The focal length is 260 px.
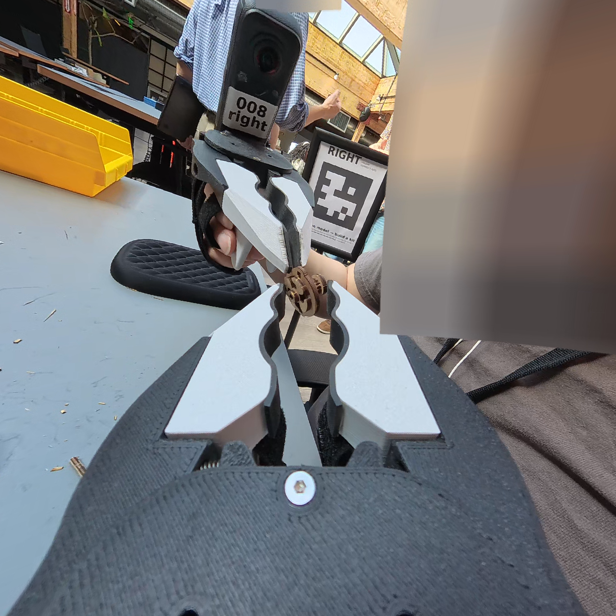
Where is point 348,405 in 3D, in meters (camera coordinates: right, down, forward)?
(0.011, 0.026, 0.070)

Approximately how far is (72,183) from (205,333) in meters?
0.388

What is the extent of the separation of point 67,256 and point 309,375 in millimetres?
378

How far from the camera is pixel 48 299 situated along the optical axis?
0.236 metres

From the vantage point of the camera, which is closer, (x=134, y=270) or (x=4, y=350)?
(x=4, y=350)

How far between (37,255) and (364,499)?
388 mm

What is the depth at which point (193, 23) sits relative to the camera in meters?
1.002

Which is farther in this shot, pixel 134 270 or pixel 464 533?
pixel 134 270

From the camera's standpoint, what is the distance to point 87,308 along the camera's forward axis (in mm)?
245

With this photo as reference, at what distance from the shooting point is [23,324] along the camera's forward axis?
20.6 cm

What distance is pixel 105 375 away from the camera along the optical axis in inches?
7.83

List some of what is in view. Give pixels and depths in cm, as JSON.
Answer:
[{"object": "grey table", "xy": [83, 333], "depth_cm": 22.1}, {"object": "small wooden gear assembly", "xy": [302, 293], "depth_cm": 13.5}]

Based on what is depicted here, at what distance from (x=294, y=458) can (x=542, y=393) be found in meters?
0.183

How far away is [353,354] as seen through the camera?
8.7 centimetres

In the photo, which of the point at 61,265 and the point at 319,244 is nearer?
the point at 61,265

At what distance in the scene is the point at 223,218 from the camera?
188mm

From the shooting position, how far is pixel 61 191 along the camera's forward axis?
1.383 feet

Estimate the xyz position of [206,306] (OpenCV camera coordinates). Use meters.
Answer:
(-0.127, -0.002, 0.325)
